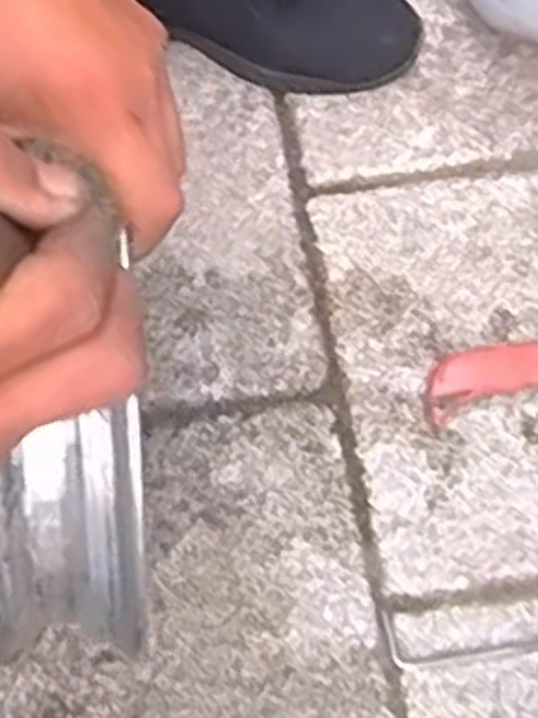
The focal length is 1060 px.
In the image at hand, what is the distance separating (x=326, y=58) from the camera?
666mm

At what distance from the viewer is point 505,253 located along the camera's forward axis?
0.679 meters

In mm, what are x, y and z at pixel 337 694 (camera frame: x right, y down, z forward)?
(35, 181, 612)

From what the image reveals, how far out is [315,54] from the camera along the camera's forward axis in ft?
2.170

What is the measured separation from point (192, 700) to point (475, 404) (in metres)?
0.234

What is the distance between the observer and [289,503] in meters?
0.628

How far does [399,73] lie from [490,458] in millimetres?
251

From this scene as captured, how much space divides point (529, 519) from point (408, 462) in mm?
74

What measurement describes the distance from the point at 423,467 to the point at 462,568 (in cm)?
5.8

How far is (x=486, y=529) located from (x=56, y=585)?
300 mm

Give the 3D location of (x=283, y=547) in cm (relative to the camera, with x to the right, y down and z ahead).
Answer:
(0.7, 10.6, 62.3)

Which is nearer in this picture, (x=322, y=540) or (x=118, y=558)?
(x=118, y=558)

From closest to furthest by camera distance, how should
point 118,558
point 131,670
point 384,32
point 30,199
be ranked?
point 30,199 < point 118,558 < point 131,670 < point 384,32

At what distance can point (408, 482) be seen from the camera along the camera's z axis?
64.2cm

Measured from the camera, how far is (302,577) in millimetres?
622

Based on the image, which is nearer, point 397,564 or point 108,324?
point 108,324

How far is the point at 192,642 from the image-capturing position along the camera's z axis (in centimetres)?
61.2

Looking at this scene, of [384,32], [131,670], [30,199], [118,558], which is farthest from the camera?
[384,32]

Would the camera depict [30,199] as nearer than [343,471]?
Yes

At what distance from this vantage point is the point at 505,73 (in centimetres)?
71.0

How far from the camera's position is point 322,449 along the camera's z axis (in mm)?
640

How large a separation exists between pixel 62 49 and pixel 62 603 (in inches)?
8.58

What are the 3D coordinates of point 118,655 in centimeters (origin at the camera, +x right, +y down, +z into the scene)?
(-8.5, 16.3, 60.4)
